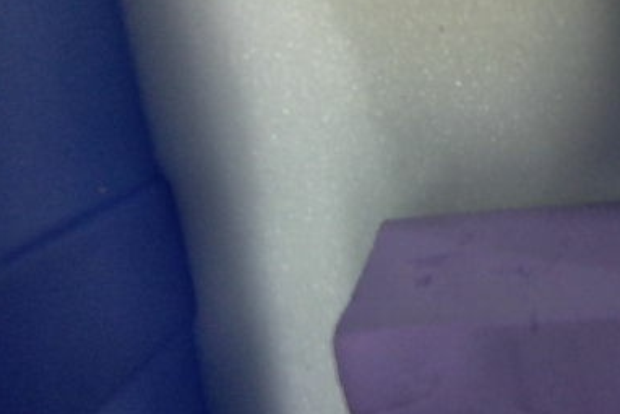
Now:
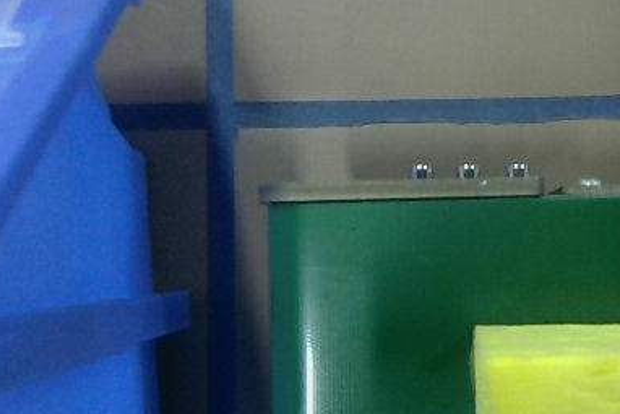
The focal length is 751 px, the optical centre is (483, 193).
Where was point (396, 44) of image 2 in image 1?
out of view
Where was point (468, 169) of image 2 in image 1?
out of view
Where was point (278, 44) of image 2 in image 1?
out of view
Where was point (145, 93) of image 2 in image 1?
out of view
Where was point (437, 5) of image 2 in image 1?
out of view
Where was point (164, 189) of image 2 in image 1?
out of view
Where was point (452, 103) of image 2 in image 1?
out of view
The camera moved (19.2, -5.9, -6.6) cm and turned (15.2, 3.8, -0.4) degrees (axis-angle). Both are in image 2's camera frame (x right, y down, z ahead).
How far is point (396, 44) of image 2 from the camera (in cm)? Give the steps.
In image 1: out of view, so can't triangulate
Estimated depth ≈ 31.2 cm
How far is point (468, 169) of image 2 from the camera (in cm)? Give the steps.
In image 1: out of view, so can't triangulate
Estimated depth ≈ 30.6 cm
